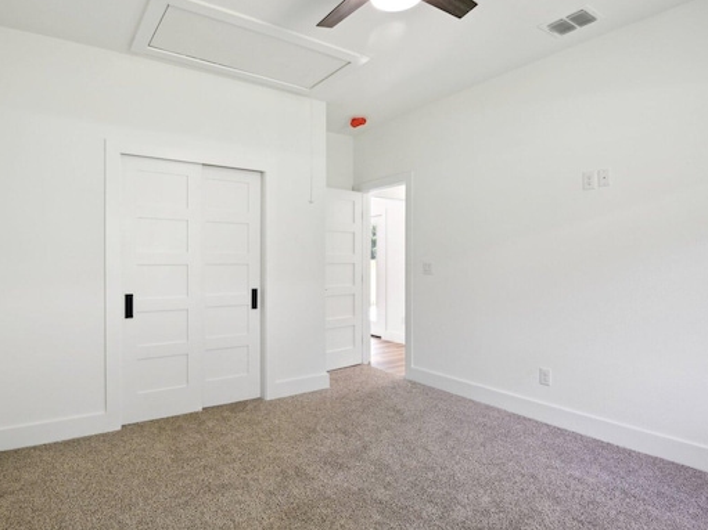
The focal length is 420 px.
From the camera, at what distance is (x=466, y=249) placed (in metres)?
3.96

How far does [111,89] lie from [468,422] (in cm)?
371

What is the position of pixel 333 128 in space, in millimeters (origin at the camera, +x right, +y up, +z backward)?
(-256, 1588, -4796)

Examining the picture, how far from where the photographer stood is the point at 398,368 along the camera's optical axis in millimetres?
4903

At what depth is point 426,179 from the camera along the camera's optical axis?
430 cm

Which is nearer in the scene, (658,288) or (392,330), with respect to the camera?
(658,288)

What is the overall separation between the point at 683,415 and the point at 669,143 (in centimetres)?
171

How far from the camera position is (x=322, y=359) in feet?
13.3

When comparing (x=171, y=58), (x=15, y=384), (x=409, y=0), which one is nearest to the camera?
(x=409, y=0)

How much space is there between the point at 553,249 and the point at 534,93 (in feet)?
4.16

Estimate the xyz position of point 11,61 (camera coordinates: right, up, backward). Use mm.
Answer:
(-2296, 1365, -2586)

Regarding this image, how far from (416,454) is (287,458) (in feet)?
2.71

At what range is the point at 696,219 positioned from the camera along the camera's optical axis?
8.94ft

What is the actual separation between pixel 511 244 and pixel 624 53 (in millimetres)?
1502

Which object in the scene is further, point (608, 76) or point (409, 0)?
point (608, 76)

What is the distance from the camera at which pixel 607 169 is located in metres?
3.06

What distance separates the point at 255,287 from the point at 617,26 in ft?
10.9

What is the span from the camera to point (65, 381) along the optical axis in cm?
276

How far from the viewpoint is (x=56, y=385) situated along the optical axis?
2728mm

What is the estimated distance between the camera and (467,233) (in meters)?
3.95

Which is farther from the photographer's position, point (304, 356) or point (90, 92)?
point (304, 356)

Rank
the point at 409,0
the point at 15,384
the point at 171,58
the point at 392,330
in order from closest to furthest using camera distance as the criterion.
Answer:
the point at 409,0 < the point at 15,384 < the point at 171,58 < the point at 392,330

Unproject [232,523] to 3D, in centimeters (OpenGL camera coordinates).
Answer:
(-58, -123, -193)
